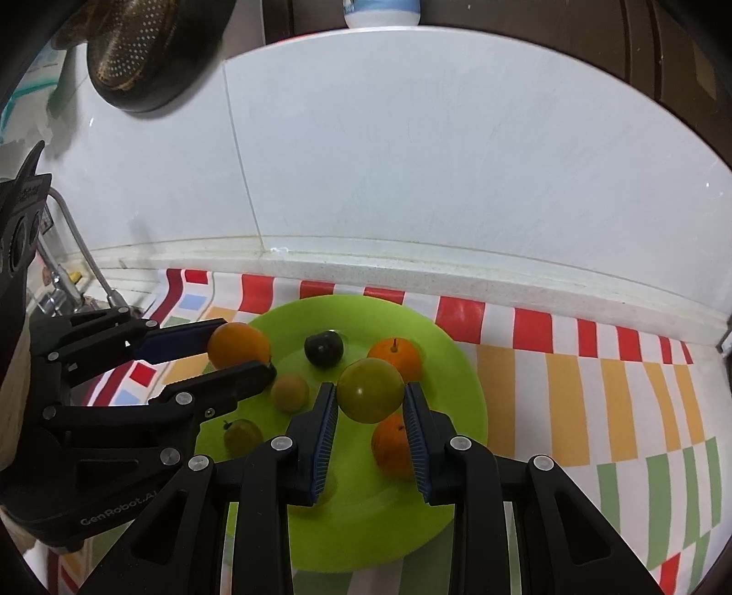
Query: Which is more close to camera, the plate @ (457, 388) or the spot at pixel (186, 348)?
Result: the spot at pixel (186, 348)
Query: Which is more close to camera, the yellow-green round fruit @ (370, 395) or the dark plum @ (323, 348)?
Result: the yellow-green round fruit
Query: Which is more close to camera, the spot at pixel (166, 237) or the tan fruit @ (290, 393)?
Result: the tan fruit @ (290, 393)
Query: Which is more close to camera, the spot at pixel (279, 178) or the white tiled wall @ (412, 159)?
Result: the white tiled wall @ (412, 159)
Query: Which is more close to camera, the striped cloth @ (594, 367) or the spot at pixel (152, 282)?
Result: the striped cloth @ (594, 367)
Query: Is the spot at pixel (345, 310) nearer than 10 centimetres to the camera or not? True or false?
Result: False
